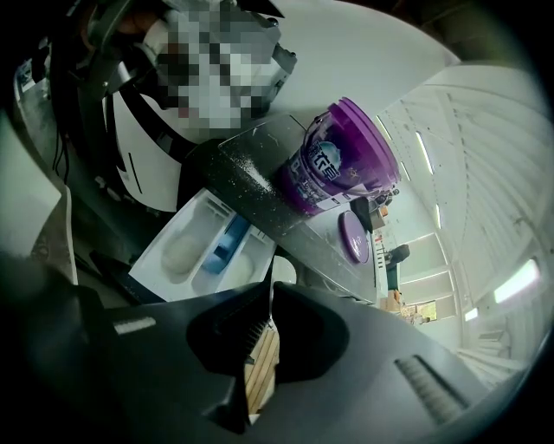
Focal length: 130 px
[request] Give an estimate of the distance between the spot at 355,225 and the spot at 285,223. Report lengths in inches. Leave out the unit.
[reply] 11
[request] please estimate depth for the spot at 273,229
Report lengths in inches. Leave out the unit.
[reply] 7
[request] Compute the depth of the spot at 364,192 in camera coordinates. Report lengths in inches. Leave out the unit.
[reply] 7
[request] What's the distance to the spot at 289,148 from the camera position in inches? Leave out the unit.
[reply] 12
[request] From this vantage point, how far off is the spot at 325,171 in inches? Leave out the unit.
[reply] 7
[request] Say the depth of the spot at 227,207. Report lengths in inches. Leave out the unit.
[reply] 9
